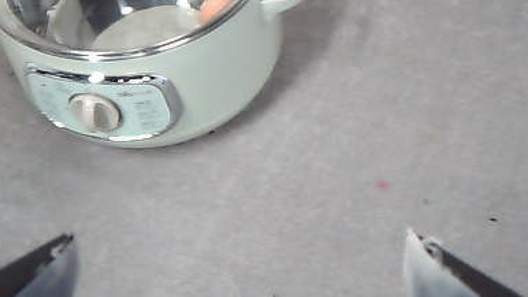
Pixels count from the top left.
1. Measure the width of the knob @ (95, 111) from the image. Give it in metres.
about 0.04 metres
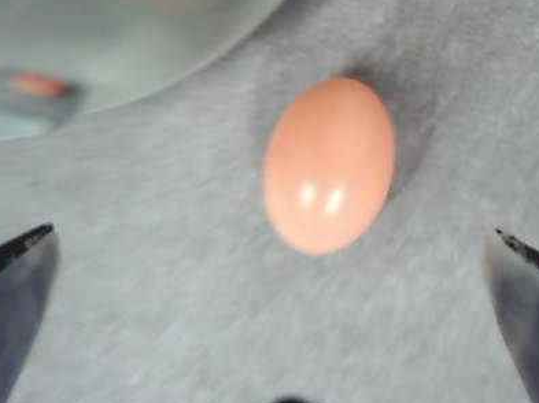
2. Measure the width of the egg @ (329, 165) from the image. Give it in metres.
about 0.04 metres
